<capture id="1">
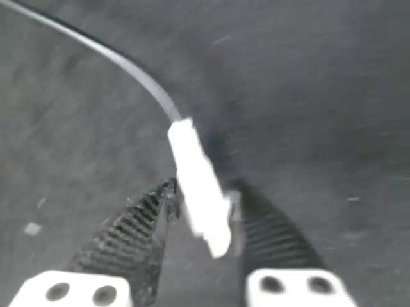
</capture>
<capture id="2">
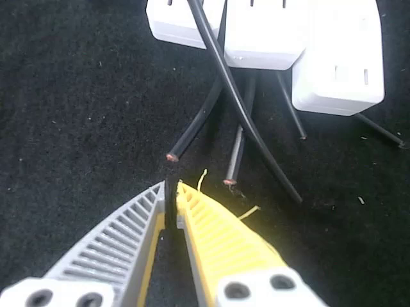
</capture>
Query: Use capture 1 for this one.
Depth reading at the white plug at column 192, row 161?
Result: 11.2 cm
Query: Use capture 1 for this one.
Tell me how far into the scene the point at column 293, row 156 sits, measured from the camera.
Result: 12.8 cm
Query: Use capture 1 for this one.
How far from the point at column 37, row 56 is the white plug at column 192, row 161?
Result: 7.3 cm
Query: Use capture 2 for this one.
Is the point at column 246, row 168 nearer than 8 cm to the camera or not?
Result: no
